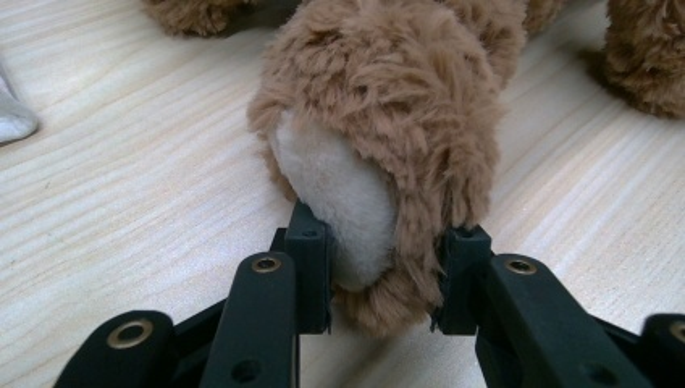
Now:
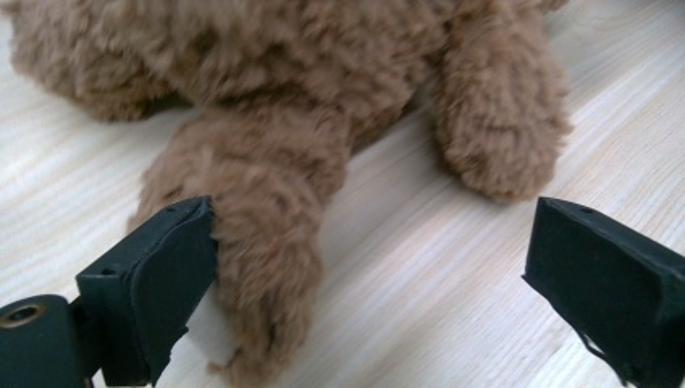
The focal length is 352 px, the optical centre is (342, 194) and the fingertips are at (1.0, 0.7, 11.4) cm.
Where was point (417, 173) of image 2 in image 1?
[571, 91]
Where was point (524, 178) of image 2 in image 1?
out of view
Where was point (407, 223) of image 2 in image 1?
[566, 146]
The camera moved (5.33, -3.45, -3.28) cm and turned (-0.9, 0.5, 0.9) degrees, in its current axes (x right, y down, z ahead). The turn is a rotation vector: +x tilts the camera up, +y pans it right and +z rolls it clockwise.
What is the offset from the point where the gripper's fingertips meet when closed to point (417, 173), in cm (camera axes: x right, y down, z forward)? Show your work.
Match in image 1: (571, 91)
Lens distortion: small
Corrected for the turn = (571, 91) rotated by (0.9, -0.5, -0.9) degrees = (566, 82)
Shift in x = 566 - 417 = 149 px
Pixels from centre = 566 - 342 = 224 px
Depth = (focal length * move right - pixels from centre * move ahead) / shift = (352 * 5.33 - 224 * (-3.28)) / 149 = (1876.16 - (-734.72)) / 149 = 2610.88 / 149 = 17.5 cm
Right of the camera = (x - centre x) * depth / focal length = (417 - 342) * 17.5 / 352 = 3.7 cm
Down from the camera = (y - centre y) * depth / focal length = (173 - 194) * 17.5 / 352 = -1.0 cm
From the fingertips = (right, down, depth) - fingertips = (3.7, -1.0, 17.5) - (1.0, 0.7, 11.4) = (2.7, -1.7, 6.1) cm
Is that point where the fingertips would close? no
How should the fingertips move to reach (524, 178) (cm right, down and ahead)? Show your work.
Match in image 1: out of view, so can't triangulate
Depth ~ 14.9 cm
Right of the camera = (x - centre x) * depth / focal length = (524 - 342) * 14.9 / 352 = 7.7 cm
Down from the camera = (y - centre y) * depth / focal length = (178 - 194) * 14.9 / 352 = -0.7 cm
From the fingertips = (right, down, depth) - fingertips = (7.7, -0.7, 14.9) - (1.0, 0.7, 11.4) = (6.7, -1.4, 3.5) cm
Is that point where the fingertips would close? no
